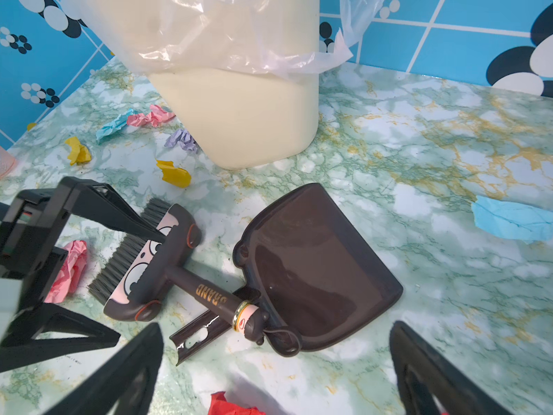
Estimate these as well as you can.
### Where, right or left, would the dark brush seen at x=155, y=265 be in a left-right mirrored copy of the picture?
right

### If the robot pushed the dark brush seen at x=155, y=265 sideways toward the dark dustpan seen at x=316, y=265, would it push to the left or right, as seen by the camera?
right

